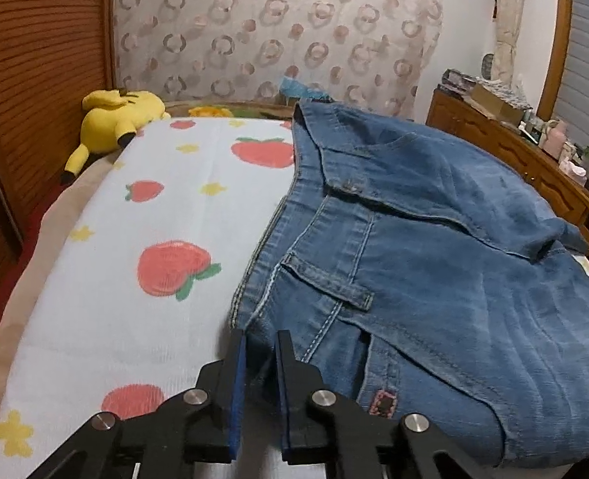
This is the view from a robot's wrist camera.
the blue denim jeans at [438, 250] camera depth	22.0 centimeters
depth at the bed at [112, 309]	14.9 centimeters
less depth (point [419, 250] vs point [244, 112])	point [419, 250]
